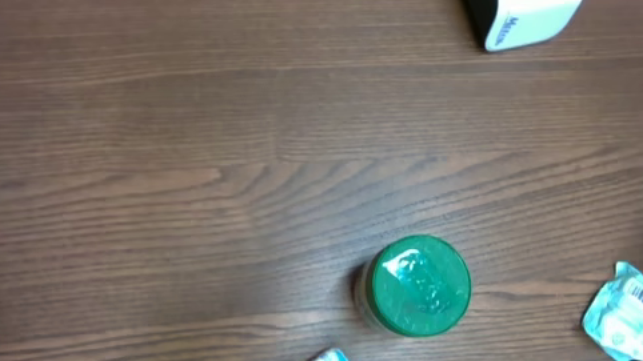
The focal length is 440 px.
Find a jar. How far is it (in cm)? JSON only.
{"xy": [412, 284], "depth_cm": 27.1}
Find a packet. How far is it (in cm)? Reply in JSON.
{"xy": [638, 325], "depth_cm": 35.5}
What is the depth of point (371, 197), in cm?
37.0
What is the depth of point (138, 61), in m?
0.36
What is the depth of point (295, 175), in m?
0.36
